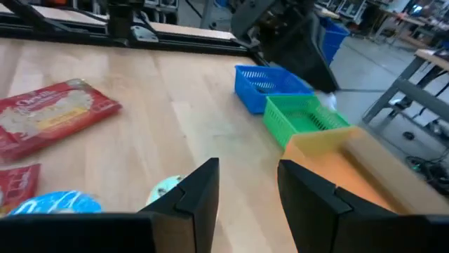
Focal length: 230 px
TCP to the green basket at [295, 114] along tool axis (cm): 38
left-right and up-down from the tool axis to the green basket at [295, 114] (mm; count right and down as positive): [142, 94]
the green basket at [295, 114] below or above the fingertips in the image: above
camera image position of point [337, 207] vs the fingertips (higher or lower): lower
